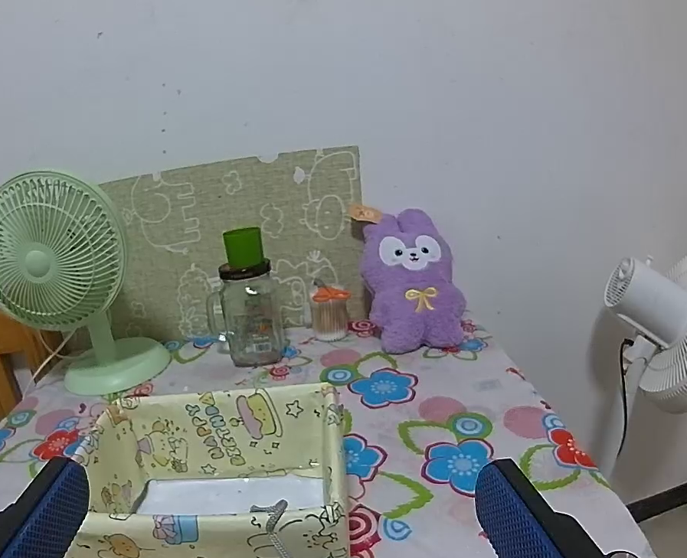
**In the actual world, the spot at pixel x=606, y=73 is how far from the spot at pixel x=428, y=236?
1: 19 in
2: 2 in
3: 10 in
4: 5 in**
1

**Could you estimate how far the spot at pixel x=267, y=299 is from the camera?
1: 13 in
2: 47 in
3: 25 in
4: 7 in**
3

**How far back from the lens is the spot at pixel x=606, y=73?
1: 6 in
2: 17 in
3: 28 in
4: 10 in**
3

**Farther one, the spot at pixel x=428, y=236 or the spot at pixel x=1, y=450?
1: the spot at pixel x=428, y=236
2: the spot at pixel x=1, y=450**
1

